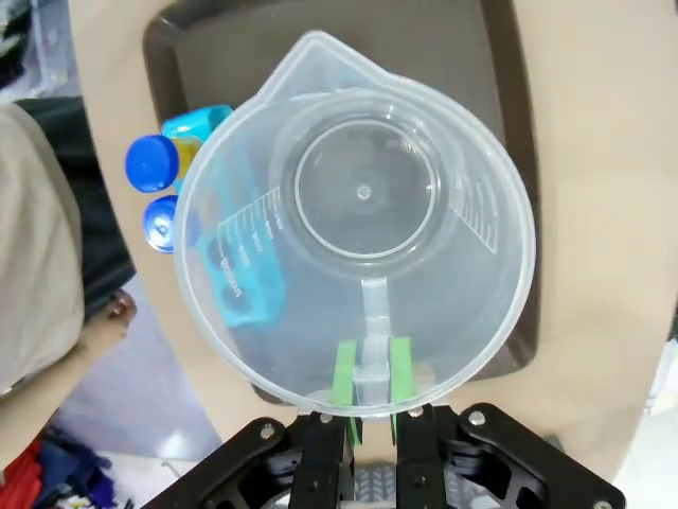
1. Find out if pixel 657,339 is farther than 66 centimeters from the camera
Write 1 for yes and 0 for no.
0
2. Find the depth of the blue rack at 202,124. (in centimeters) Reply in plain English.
That's 24.4 centimeters.
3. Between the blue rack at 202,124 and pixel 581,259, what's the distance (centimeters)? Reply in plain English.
About 35.3 centimeters apart.
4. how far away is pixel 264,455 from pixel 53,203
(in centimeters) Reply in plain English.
Estimated: 39.3 centimeters.
